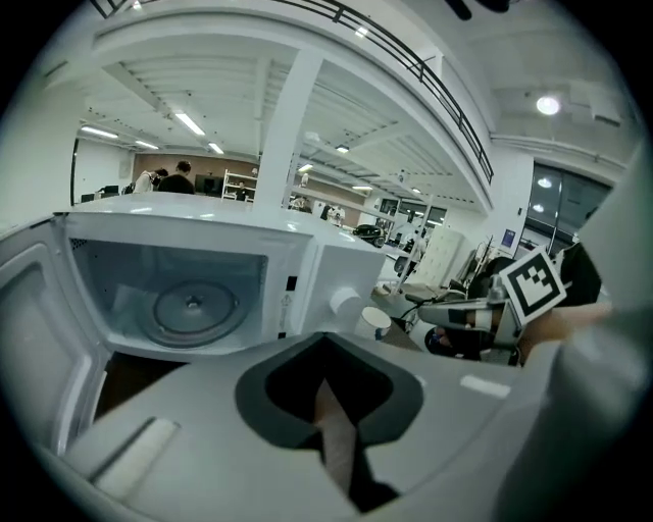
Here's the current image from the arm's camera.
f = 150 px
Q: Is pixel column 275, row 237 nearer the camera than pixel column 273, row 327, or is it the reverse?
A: pixel column 275, row 237
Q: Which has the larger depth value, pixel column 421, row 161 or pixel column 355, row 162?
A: pixel column 421, row 161
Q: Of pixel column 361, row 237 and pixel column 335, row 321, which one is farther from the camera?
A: pixel column 361, row 237
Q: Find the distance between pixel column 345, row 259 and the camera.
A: 16.3 cm
